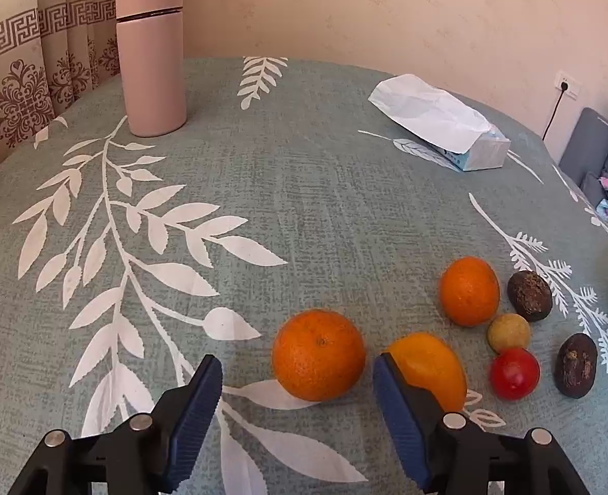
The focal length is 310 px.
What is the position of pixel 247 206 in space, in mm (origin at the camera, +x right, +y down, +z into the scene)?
(-38, -28, 208)

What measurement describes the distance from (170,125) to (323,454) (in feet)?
1.01

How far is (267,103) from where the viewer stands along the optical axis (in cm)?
33.6

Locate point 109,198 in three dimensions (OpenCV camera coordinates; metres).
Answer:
(-0.142, -0.040, 0.199)

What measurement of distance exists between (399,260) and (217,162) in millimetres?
158

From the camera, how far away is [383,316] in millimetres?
163

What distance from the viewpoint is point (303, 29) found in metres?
0.82

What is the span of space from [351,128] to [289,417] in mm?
288

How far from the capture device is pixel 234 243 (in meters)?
0.18

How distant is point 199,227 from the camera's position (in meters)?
0.19

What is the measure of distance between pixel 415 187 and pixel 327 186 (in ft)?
0.26

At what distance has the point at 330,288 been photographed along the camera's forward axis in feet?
0.56

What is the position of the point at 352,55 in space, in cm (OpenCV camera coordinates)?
(15.8, -62.8, 88.1)

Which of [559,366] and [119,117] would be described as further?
[119,117]

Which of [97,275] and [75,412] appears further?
[97,275]

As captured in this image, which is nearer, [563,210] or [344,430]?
[344,430]

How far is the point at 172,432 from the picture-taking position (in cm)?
6.6

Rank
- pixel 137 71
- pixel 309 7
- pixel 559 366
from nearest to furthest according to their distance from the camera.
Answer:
pixel 559 366 → pixel 137 71 → pixel 309 7

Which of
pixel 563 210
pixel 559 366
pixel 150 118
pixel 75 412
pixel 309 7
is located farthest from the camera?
pixel 309 7

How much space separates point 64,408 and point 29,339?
5.0cm

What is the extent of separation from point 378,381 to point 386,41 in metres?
1.07

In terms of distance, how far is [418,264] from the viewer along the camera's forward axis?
0.20 meters

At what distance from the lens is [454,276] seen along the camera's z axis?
157 mm
